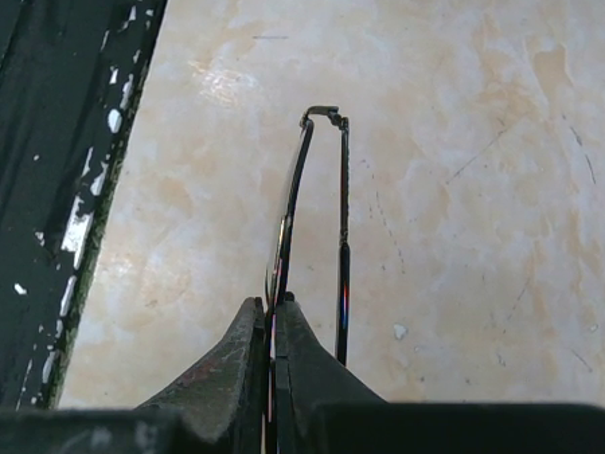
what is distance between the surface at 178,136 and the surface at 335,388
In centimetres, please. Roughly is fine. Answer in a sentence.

The distance is about 22 cm.

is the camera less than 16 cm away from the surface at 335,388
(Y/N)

Y

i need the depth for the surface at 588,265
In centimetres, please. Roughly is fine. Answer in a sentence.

The camera is 33 cm from the surface at 588,265.

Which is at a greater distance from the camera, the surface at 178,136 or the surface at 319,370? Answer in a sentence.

The surface at 178,136 lies farther out.

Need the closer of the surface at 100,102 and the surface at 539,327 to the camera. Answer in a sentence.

The closer one is the surface at 100,102.

